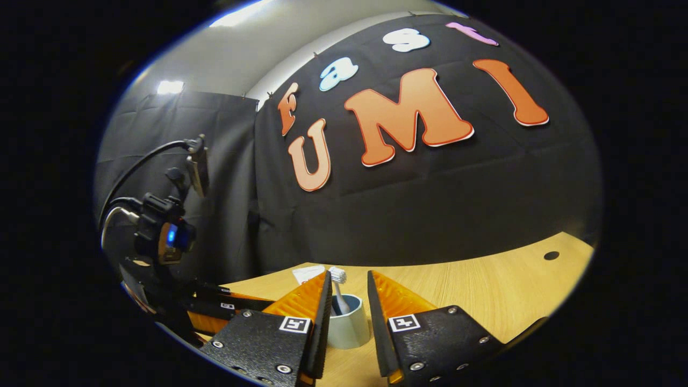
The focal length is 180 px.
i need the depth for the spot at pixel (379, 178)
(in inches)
21 inches
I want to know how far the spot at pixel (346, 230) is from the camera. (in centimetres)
65 centimetres
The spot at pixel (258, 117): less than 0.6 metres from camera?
no
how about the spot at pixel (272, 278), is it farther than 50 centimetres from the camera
yes
